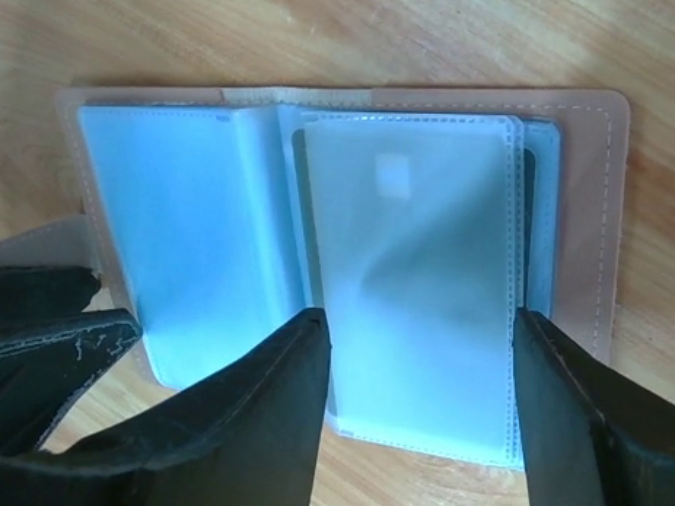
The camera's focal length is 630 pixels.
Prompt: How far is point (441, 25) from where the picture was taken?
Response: Approximately 137 millimeters

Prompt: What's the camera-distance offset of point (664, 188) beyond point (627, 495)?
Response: Approximately 69 millimeters

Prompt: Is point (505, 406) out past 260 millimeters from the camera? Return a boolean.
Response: False

